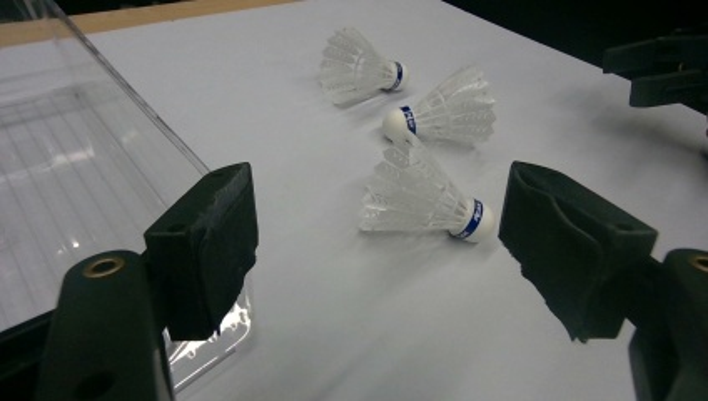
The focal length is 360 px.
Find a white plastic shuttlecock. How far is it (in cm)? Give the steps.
Location: (358, 74)
Edge pixels: (336, 103), (375, 50)
Apparent size = √((375 - 336)² + (103 - 50)²) = 66 px
Real size ≈ 5.5 cm
Distance from the camera = focal length × real size / apparent size = 360 × 5.5 / 66 = 30.0 cm
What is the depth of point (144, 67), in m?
0.319
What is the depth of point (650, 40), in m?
0.338
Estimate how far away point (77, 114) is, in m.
0.260
